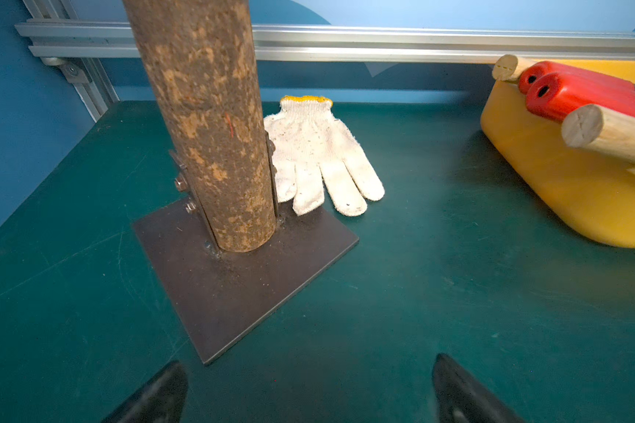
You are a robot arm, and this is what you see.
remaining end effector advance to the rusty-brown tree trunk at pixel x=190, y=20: 5 centimetres.
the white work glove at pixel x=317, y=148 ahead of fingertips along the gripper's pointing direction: 22 centimetres.
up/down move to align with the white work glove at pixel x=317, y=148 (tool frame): Up 3 centimetres.
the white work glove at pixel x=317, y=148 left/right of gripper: Right.
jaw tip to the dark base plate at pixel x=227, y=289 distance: 10 centimetres.
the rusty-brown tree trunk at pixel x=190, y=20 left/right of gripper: Left.
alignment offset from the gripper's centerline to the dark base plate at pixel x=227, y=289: Left 6 centimetres; down 3 centimetres.
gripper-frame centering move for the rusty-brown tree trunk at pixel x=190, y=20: Left 4 centimetres; up 11 centimetres.
